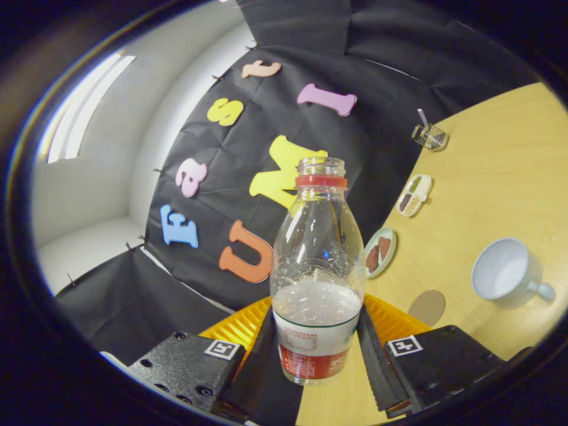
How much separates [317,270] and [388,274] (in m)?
0.489

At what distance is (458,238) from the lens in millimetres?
268

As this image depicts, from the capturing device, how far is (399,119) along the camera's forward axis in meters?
0.702

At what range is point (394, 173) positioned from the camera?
73.3 centimetres

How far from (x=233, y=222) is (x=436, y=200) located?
0.898 m

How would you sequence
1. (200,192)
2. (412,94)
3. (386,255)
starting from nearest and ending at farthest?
(386,255)
(412,94)
(200,192)

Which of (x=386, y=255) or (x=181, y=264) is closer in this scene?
(x=386, y=255)

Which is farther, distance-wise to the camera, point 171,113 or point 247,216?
point 171,113

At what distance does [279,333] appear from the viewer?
0.336 feet

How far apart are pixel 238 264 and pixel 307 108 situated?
3.250ft

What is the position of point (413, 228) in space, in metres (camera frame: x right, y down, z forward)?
(0.379, 0.050, 0.477)

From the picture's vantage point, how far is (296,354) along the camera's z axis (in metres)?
0.093

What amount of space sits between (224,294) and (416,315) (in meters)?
1.014

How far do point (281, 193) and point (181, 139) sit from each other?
2.867 feet

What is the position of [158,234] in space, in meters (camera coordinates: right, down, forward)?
(-0.929, 0.159, 1.195)

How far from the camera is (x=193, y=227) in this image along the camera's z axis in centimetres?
108.2

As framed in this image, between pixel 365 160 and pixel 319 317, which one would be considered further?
pixel 365 160

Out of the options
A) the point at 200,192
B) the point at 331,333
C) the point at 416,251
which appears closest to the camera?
the point at 331,333

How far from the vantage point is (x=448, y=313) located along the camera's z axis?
0.184 meters

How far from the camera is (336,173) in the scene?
0.103 meters

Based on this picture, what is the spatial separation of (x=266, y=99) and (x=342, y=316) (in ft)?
3.757

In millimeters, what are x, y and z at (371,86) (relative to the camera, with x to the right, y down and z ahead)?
(414, -766, 719)

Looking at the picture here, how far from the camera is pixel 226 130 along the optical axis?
3.270 ft
